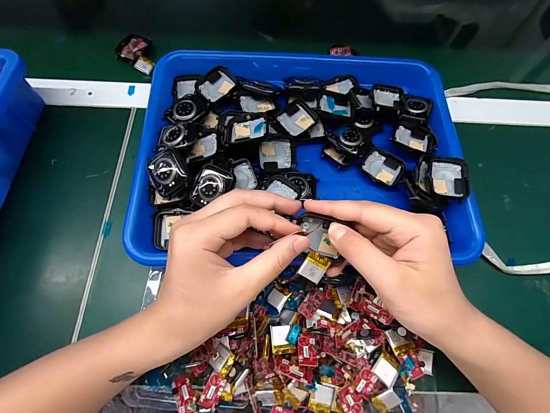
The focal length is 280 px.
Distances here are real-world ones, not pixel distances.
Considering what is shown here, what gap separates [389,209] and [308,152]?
0.137 m

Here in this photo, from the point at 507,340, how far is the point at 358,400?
0.119 m

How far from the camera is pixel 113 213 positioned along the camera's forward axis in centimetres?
29.8

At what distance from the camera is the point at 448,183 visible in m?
0.276

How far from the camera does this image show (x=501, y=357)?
17.9 cm

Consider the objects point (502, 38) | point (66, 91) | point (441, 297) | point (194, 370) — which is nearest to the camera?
point (441, 297)

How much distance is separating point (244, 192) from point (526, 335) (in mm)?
308

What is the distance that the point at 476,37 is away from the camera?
2.536 feet

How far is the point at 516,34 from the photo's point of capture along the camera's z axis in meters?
0.740

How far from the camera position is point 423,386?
0.237 metres

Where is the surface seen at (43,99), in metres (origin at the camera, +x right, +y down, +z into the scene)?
(-0.276, -0.129, 0.341)

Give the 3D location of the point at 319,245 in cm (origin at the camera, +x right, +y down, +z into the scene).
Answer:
(3.5, 3.1, 21.9)

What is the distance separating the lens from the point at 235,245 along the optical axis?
227 millimetres

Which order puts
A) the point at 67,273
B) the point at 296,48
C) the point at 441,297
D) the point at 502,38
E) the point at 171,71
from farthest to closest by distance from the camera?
1. the point at 296,48
2. the point at 502,38
3. the point at 171,71
4. the point at 67,273
5. the point at 441,297

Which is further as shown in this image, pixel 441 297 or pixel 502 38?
pixel 502 38

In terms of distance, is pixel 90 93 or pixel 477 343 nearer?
pixel 477 343

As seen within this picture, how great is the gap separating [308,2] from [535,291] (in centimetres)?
108.7

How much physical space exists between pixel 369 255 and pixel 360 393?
134 millimetres

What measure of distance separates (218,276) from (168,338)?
0.053 m

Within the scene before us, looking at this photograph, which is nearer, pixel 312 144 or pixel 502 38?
pixel 312 144

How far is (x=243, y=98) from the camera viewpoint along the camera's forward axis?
31.7 centimetres

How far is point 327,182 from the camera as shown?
294 mm

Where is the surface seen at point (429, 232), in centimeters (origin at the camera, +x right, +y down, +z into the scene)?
(9.6, 1.6, 17.4)
